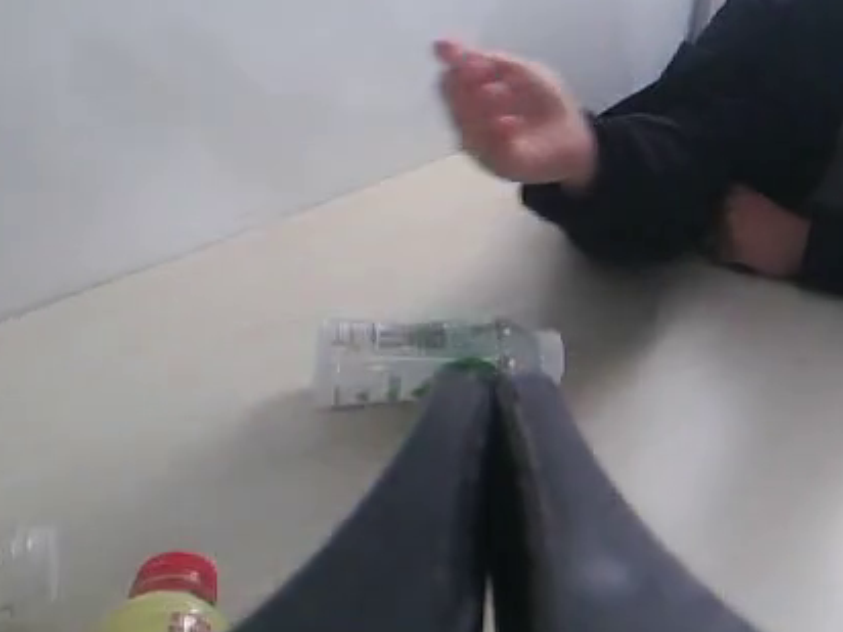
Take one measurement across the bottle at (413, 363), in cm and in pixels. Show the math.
Actual span ≈ 17.5 cm
Edge pixels: (318, 363), (563, 363)
Apparent span = 563 - 318 = 245 px
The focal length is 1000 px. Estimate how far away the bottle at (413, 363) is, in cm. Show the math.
Distance from the camera = focal length · actual span / apparent span = 1000 · 17.5 / 245 = 71.4 cm
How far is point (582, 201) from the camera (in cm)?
81.9
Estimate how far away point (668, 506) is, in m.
0.644
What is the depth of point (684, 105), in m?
0.982
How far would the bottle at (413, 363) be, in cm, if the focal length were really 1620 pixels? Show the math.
Distance from the camera = focal length · actual span / apparent span = 1620 · 17.5 / 245 = 115.7 cm
